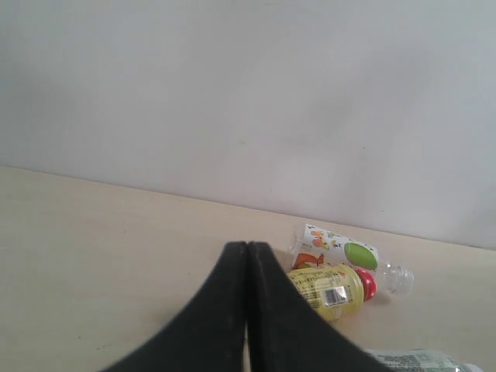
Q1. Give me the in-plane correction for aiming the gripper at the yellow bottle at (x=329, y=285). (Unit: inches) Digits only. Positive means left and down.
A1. (-3.8, 8.5)

